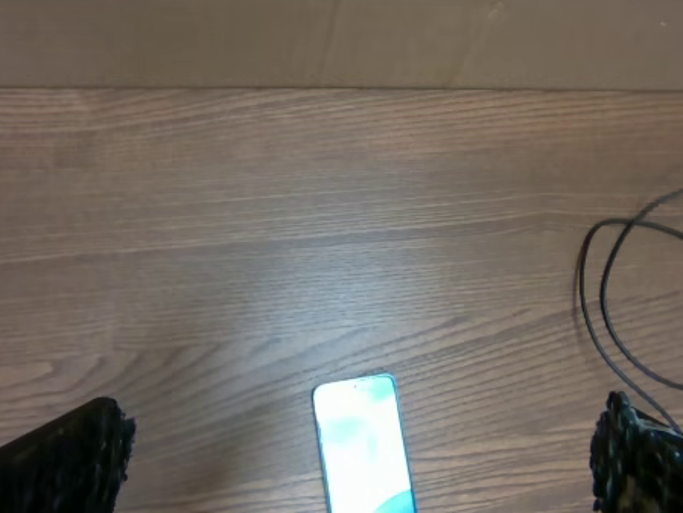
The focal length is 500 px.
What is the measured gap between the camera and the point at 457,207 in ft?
1.708

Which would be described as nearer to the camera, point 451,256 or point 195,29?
point 195,29

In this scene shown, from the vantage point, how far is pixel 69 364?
423 millimetres

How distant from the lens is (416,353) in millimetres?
473

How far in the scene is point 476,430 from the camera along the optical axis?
46.5 cm

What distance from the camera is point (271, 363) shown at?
0.450m

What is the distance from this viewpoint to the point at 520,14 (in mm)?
452

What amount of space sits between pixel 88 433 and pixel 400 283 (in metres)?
0.415

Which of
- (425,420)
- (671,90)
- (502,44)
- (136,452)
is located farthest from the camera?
(671,90)

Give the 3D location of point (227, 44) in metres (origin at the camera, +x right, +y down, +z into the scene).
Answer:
(-0.103, -0.192, 0.451)

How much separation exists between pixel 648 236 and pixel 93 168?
59.5cm

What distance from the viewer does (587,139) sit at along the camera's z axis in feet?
1.881

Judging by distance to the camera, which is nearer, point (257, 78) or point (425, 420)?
point (425, 420)

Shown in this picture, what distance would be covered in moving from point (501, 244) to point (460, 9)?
0.233 meters

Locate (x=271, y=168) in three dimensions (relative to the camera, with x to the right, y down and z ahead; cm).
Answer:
(-6.9, -8.8, 49.6)

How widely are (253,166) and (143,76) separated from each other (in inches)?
5.22

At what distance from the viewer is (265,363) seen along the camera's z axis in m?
0.449

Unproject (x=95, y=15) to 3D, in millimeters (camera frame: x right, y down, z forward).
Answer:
(-197, -193, 403)

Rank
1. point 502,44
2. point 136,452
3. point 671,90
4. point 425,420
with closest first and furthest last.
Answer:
point 136,452, point 425,420, point 502,44, point 671,90

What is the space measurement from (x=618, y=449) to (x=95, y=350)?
0.429m

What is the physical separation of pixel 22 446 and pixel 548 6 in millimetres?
514

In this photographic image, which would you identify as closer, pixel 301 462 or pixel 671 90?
pixel 301 462

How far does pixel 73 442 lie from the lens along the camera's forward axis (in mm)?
82
